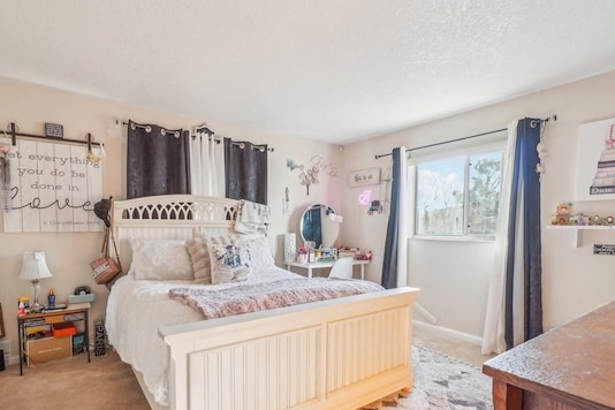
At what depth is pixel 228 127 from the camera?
372 centimetres

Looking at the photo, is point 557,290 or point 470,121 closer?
point 557,290

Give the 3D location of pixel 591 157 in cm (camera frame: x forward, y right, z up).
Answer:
(242, 213, 36)

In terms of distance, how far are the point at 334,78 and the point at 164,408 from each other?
234 centimetres

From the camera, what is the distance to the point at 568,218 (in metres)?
2.51

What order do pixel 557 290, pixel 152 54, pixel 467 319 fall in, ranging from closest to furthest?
pixel 152 54 → pixel 557 290 → pixel 467 319

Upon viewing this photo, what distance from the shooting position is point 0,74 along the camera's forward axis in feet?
8.29

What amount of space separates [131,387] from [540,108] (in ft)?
12.6

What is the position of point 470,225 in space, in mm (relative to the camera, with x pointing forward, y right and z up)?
(3289, 1658, -206)

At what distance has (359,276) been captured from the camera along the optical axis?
428 cm

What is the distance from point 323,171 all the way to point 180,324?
3233mm

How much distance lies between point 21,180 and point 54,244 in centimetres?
58

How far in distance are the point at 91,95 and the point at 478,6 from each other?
3.06 metres

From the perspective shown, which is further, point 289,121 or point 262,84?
point 289,121

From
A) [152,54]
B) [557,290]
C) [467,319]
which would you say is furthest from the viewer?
[467,319]

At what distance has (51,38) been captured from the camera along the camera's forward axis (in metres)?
2.00

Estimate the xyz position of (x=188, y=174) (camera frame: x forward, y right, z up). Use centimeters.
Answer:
(336, -122, 31)

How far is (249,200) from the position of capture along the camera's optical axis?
3704 millimetres

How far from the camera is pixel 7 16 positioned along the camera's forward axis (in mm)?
1780

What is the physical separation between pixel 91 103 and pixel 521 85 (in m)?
3.69

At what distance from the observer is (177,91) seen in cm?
281

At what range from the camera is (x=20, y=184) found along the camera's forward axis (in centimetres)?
267
